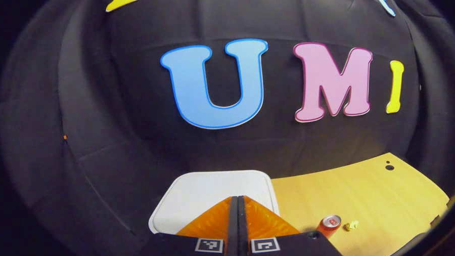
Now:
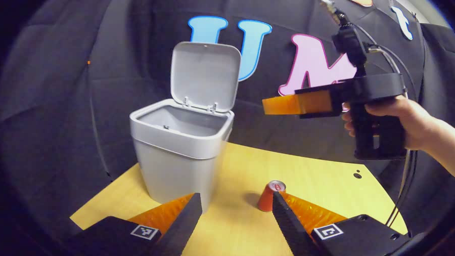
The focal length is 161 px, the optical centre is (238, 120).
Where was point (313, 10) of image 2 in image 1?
[304, 10]
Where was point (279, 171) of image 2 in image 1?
[321, 197]
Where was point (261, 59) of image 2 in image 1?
[266, 87]
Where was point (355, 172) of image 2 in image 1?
[386, 164]
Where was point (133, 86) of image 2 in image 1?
[125, 152]
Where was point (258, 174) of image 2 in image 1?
[302, 209]
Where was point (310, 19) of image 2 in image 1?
[305, 22]
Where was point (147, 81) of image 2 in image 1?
[139, 143]
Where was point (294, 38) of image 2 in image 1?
[297, 49]
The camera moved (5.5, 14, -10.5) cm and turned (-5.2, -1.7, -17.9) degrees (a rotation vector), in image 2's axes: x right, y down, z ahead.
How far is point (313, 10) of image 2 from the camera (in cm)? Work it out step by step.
Match in image 1: (304, 10)
Lens distortion: too large to triangulate
Depth by eye ≈ 45.6 cm
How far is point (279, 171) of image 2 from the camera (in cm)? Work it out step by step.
Match in image 1: (321, 197)
Lens distortion: too large to triangulate
Depth by eye ≈ 64.8 cm
